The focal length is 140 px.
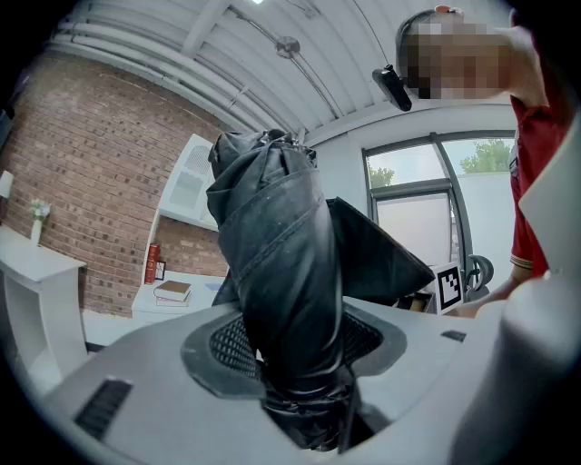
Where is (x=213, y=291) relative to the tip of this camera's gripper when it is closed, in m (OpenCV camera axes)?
(-0.627, 0.419, 0.830)

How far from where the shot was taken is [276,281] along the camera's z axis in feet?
0.255

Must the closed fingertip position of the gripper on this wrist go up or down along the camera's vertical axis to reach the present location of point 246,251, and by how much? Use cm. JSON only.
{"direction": "up", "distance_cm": 4.2}

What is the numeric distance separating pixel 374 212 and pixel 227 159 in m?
1.597

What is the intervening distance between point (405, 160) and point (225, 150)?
200.0 cm

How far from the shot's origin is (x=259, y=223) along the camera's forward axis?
0.080m

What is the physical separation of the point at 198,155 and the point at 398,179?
6.585 ft

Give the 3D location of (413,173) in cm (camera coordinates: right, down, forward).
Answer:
(137.3, -66.1, 118.6)

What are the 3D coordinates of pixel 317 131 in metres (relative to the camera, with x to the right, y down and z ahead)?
(0.355, -1.452, 1.694)

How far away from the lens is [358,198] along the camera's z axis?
4.377 ft

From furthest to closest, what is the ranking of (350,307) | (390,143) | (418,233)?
(390,143) → (418,233) → (350,307)

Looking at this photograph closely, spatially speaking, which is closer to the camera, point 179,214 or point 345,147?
point 179,214

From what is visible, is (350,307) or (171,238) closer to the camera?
(350,307)

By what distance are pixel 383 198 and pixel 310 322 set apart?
1.715 metres

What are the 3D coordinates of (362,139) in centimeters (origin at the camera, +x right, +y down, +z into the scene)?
(89.9, -119.1, 144.9)

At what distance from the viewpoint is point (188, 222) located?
1.002 meters

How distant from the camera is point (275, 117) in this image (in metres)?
1.539

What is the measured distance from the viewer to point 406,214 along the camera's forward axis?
47.57 inches

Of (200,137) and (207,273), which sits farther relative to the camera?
(207,273)

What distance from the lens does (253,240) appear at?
80 mm

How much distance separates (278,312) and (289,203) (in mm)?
68

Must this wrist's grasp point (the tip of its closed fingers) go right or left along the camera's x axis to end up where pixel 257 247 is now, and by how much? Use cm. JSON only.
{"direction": "left", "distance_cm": 2.9}

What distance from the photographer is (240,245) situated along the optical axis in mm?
82

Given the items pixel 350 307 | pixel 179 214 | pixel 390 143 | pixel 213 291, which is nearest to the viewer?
pixel 350 307

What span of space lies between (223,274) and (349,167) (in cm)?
185.5

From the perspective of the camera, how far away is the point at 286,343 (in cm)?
7.8

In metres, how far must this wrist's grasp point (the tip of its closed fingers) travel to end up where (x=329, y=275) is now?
0.040
